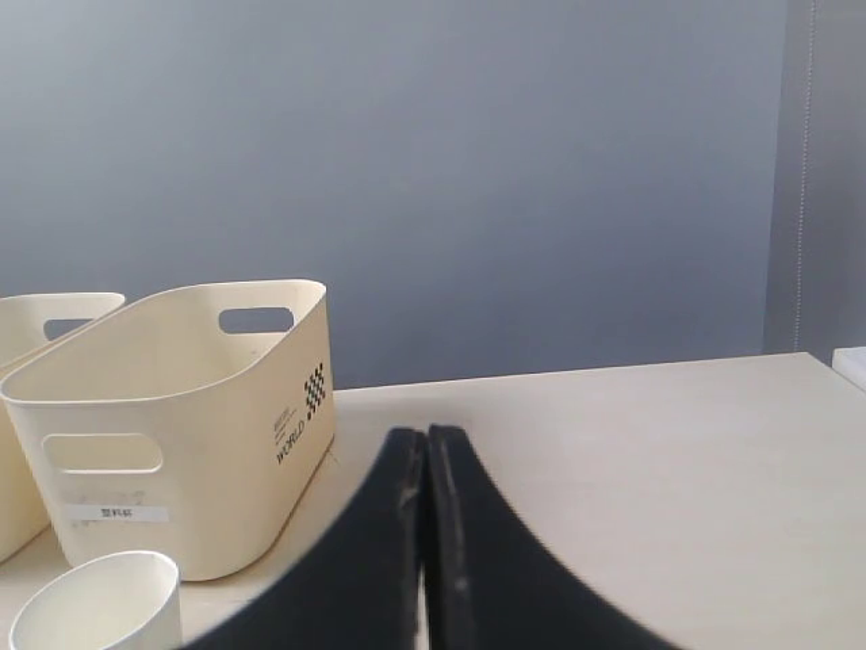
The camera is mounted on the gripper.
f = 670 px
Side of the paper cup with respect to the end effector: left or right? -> From the hand's current position, the paper cup is to the left.
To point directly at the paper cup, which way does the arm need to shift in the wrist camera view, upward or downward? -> In the wrist camera image, pointing straight at the paper cup requires the gripper to move down.
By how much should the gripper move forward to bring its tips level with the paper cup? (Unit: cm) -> The forward offset of the paper cup from the gripper's fingertips along the approach axis is 17.6 centimetres.
